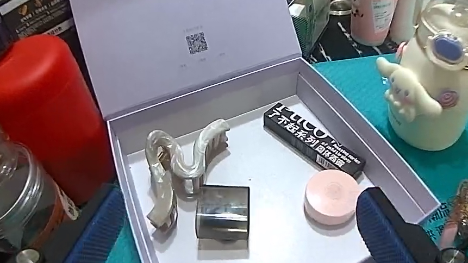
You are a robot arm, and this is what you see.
1. Could you tell me the width of the small grey metallic box? Report lengths in m.
Approximately 0.043 metres.
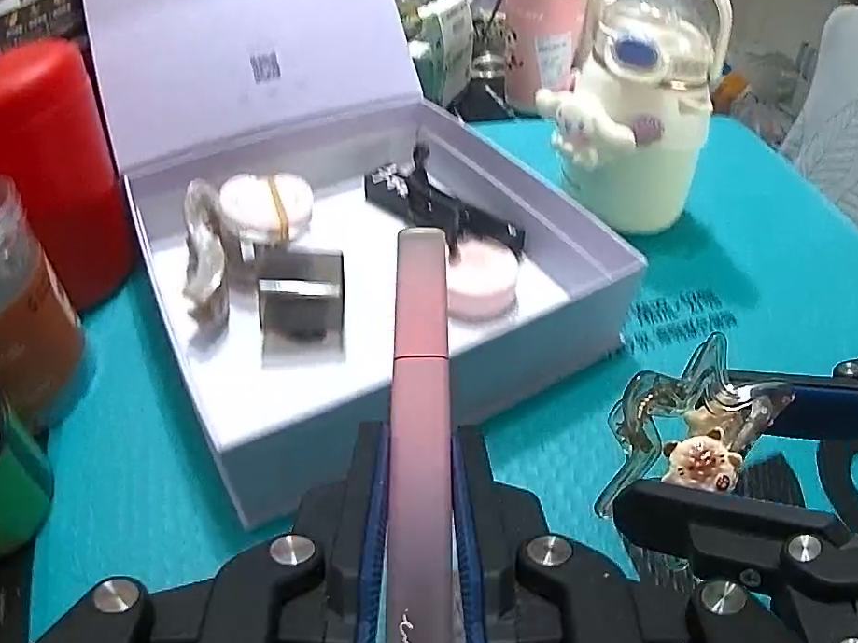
2. Could you tell me the width of the pink-topped jar? Report lengths in m.
Approximately 0.053 metres.
